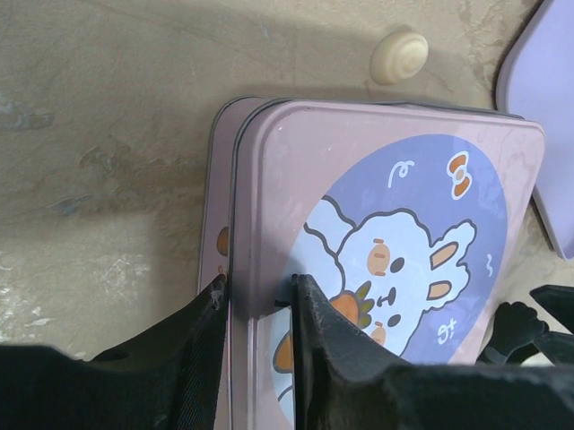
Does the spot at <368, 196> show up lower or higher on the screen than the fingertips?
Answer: higher
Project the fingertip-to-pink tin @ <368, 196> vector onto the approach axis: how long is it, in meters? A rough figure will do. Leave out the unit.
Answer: 0.03
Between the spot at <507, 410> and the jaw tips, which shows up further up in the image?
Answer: the jaw tips
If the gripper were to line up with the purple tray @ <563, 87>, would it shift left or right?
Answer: right
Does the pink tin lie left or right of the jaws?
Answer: right
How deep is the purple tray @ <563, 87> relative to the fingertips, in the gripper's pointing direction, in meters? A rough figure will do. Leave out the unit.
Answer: 0.23
